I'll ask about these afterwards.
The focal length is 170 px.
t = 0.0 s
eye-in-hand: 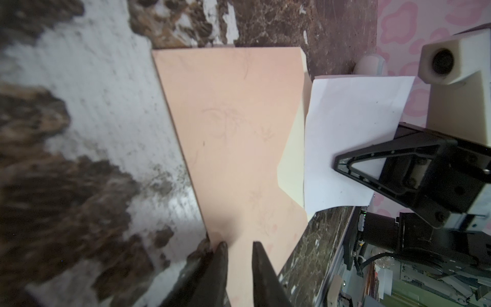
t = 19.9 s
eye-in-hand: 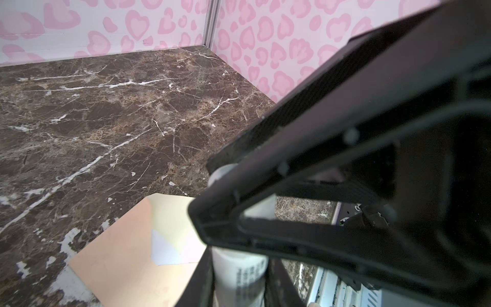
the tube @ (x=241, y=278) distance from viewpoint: 65 millimeters
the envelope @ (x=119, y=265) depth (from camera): 230 millimeters
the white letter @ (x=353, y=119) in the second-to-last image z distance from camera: 158 millimeters
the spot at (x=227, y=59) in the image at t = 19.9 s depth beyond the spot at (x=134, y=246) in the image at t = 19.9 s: 508 millimeters
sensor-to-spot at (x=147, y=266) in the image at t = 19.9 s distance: 239 millimeters
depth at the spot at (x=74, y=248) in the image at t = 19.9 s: 227 millimeters
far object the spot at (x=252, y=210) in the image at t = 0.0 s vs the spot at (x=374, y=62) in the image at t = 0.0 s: The spot at (x=374, y=62) in the image at t = 0.0 s
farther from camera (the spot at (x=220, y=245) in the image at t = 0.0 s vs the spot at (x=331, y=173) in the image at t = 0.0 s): The spot at (x=331, y=173) in the image at t = 0.0 s
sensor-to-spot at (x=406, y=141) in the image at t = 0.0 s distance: 154 millimeters
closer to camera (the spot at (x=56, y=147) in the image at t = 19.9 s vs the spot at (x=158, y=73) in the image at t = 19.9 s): The spot at (x=56, y=147) in the image at t = 19.9 s
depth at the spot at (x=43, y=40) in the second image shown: 391 millimeters
